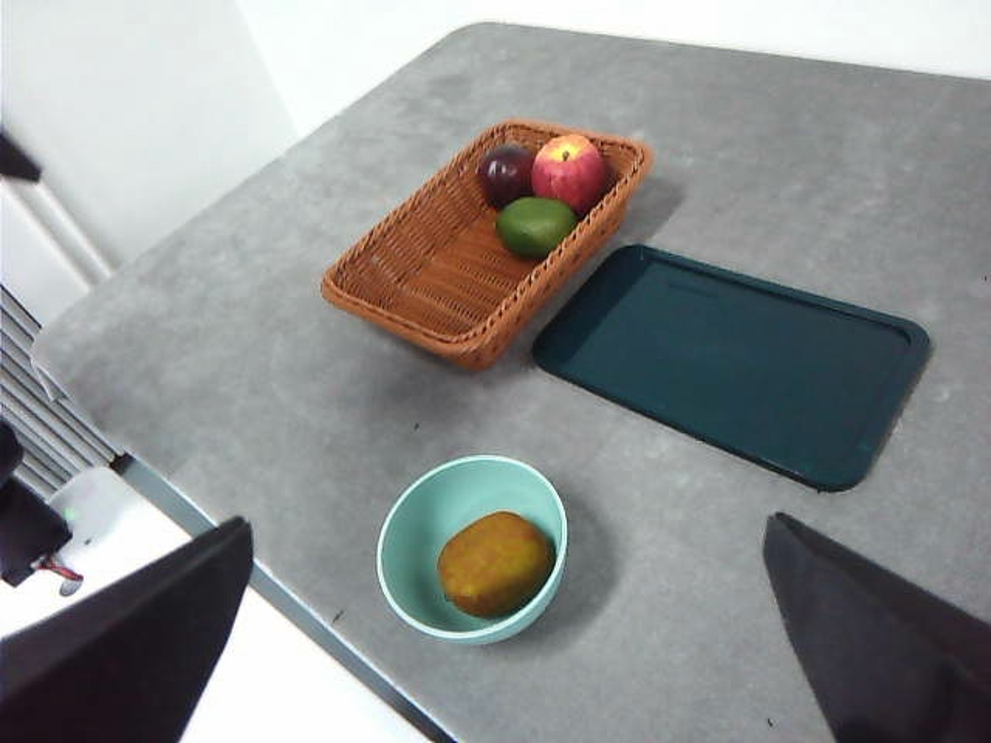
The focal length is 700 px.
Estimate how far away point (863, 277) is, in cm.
56.7
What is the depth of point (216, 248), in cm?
80.3
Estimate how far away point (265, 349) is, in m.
0.669
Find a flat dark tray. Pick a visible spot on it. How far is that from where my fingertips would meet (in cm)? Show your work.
Where the fingertips would meet: at (513, 537), depth ~ 12.3 cm
Flat dark tray: at (733, 359), depth ~ 53.7 cm
Forward = object depth - fingertip depth = 53.7 - 12.3 = 41.4 cm
Right of the fingertips ~ 17.2 cm
Down from the fingertips ~ -3.7 cm
Straight-line distance = sqrt(forward**2 + right**2 + down**2) = sqrt(41.4**2 + 17.2**2 + (-3.7)**2) = 45.0 cm
